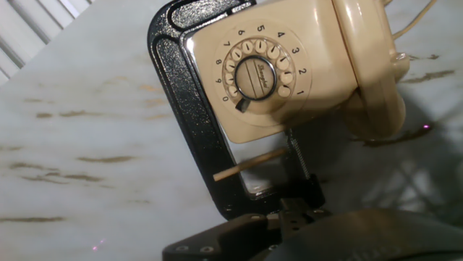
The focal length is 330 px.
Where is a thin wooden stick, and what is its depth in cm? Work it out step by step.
Position in the image: (265, 156)
Endpoints: (213, 178), (286, 149)
Span in pixels = √((286 − 213)² + (178 − 149)²) = 79 px
Real span ≈ 10.1 cm
Distance from the camera = focal length × real span ÷ span in pixels = 330 × 10.1 ÷ 79 = 42.2 cm
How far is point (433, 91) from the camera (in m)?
0.422
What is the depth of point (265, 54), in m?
0.322
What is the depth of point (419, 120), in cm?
42.9
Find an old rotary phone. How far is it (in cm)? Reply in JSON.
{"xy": [270, 64], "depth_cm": 31.7}
